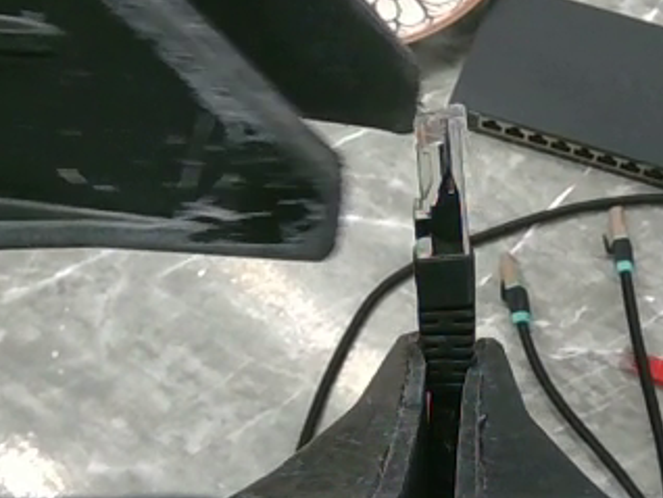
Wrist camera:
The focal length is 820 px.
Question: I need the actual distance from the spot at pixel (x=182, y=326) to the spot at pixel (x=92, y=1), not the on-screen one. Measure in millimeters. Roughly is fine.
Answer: 398

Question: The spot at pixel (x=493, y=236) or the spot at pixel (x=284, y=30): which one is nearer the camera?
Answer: spot at pixel (x=284, y=30)

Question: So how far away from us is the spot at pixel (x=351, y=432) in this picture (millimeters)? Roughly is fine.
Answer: 99

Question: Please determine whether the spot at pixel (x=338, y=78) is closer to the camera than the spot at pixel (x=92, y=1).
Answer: No.

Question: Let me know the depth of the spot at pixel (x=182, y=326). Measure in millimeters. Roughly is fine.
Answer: 483

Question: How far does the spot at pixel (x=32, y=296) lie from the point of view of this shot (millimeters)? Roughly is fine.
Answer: 503

